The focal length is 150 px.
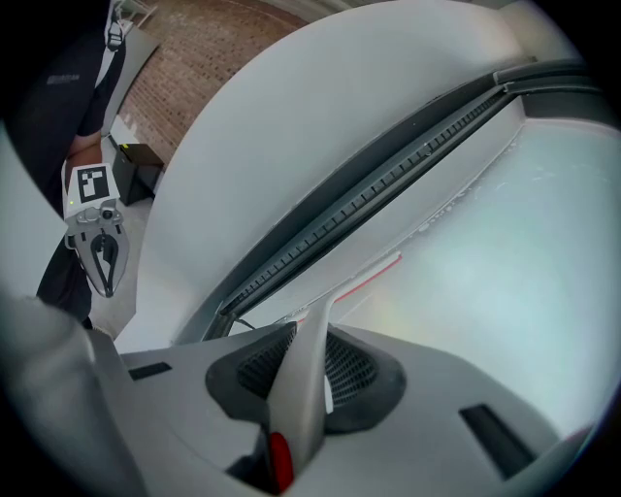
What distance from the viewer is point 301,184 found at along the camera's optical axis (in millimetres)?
234

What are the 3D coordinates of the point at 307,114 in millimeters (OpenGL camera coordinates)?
(-3, 213, -182)

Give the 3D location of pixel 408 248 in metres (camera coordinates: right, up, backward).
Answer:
(0.125, 0.002, -0.165)

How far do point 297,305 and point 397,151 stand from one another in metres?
0.27

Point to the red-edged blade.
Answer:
(368, 277)

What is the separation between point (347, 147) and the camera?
205 millimetres

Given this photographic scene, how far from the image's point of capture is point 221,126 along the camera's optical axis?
0.18 m

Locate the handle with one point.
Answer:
(303, 389)

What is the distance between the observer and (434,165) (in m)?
0.13

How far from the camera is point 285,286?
217 mm

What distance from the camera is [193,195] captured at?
23.7cm

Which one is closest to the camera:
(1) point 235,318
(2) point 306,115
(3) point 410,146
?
(3) point 410,146

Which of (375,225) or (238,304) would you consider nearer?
(375,225)

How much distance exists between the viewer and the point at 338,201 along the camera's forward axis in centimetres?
18.5

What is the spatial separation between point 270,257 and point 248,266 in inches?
2.54

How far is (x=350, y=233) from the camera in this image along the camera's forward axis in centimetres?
17.6

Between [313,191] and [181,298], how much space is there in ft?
1.66

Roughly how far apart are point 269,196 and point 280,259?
0.12 meters

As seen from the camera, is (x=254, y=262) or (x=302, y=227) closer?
(x=302, y=227)
